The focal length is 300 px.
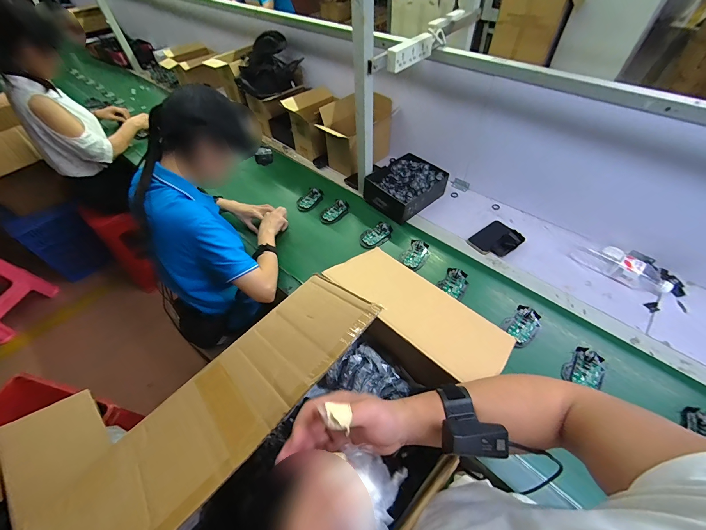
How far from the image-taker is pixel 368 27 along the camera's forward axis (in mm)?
707

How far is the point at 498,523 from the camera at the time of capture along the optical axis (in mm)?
293

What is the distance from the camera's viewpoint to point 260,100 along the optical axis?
1256 millimetres

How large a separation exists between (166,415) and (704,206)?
1.195m

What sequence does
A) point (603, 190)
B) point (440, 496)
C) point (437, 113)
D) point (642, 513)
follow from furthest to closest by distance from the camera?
point (437, 113)
point (603, 190)
point (440, 496)
point (642, 513)

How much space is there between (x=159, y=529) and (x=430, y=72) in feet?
3.842

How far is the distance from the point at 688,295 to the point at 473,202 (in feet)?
1.942

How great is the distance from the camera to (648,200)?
794 millimetres

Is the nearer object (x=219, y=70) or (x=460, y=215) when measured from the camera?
(x=460, y=215)

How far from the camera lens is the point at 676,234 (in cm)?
80.4

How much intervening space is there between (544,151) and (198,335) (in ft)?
4.092

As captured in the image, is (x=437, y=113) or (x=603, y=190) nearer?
(x=603, y=190)

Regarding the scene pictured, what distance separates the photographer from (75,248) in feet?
5.685

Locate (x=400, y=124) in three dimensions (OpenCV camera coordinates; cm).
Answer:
(17.7, -52.9, 112.9)

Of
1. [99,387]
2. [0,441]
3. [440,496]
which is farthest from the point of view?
[99,387]

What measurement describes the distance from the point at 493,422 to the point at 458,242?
0.653m

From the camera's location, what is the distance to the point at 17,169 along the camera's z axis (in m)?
1.425

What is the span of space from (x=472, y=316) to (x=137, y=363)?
2.121 meters

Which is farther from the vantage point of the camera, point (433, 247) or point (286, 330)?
point (433, 247)

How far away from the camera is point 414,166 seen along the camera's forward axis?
106.9cm

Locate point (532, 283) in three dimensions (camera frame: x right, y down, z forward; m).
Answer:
(0.493, 0.051, 0.823)

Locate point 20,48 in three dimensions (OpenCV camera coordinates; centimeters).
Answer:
(-116.3, -75.9, 105.1)

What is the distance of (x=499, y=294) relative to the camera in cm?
79.4
